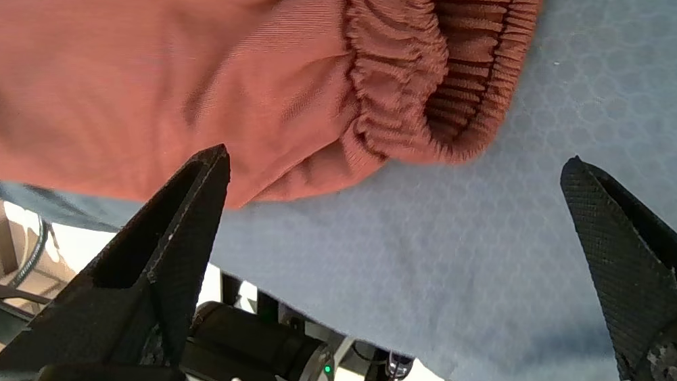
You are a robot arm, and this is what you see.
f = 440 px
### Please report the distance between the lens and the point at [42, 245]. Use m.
Around 1.316 metres

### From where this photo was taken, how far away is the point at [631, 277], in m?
Around 0.084 metres

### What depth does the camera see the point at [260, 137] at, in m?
Around 0.179 metres

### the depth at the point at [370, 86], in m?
Around 0.142 metres

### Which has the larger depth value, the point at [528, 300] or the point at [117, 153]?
The point at [117, 153]

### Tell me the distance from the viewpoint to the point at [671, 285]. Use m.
Around 0.073 metres

